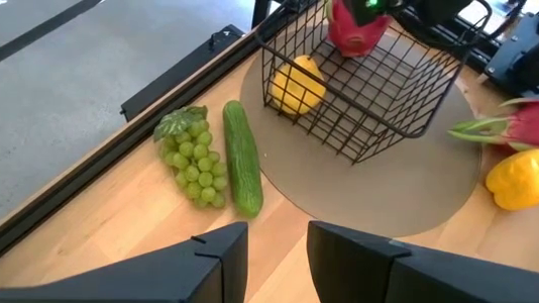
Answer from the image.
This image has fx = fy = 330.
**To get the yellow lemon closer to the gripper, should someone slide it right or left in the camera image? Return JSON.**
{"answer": "left"}

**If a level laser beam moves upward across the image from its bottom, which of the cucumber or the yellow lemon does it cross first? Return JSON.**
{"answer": "the cucumber"}

